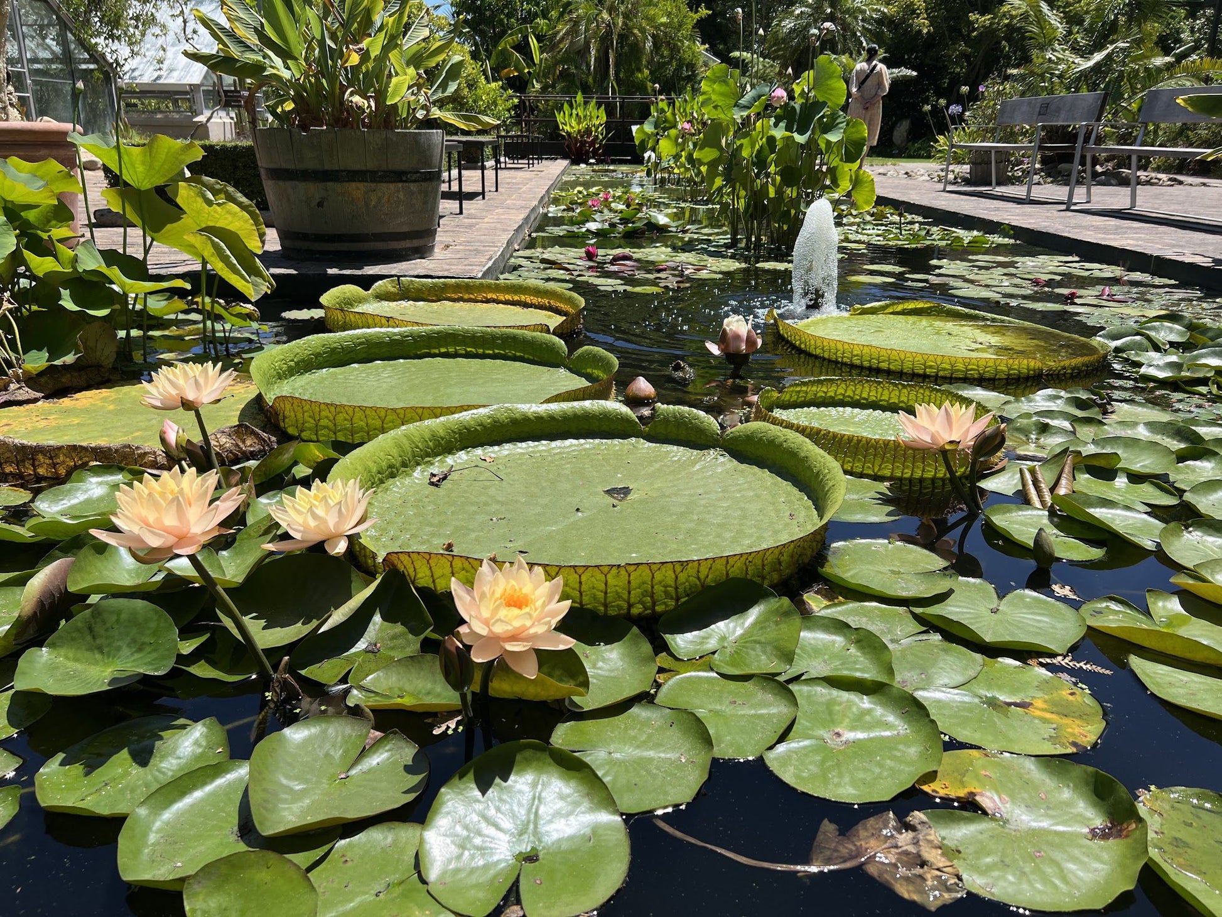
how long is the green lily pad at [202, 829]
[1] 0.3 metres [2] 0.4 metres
[1] 0.3 metres
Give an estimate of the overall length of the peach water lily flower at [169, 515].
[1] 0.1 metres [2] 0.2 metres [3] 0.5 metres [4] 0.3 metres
[2] 0.2 metres
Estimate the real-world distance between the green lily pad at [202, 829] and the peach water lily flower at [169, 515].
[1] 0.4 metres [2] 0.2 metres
[1] 0.4 metres
